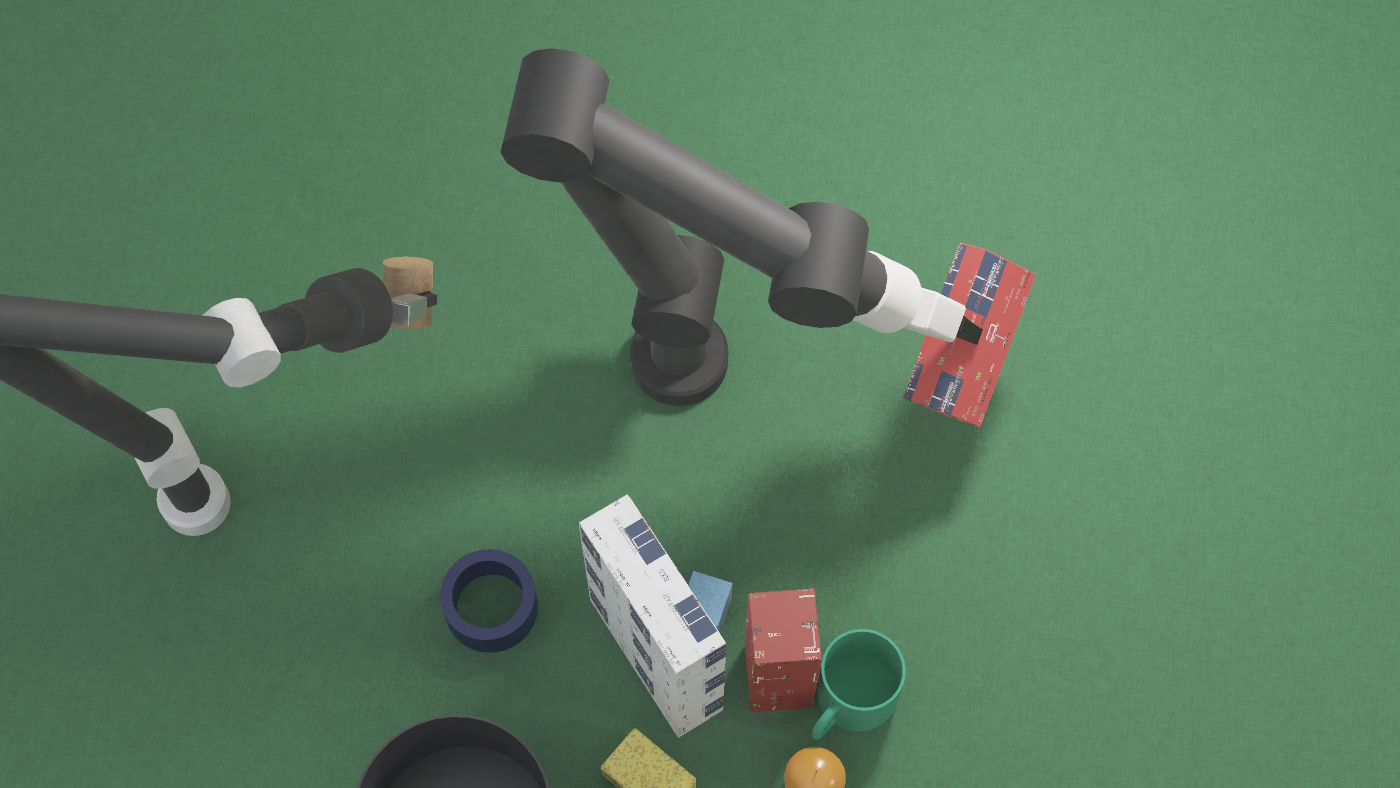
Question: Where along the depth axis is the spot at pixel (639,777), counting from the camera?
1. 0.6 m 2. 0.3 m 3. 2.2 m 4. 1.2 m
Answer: 3

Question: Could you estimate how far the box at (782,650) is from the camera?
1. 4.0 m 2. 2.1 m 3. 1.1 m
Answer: 2

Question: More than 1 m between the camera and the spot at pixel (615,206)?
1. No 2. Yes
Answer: 2

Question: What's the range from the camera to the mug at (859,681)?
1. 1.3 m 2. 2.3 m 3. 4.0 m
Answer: 2

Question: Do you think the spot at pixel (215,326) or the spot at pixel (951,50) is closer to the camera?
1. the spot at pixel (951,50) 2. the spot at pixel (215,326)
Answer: 2

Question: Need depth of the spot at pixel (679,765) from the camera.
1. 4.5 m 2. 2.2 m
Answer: 2

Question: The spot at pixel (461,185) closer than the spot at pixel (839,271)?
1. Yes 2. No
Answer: 2

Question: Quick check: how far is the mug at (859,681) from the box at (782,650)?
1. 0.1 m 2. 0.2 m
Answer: 2

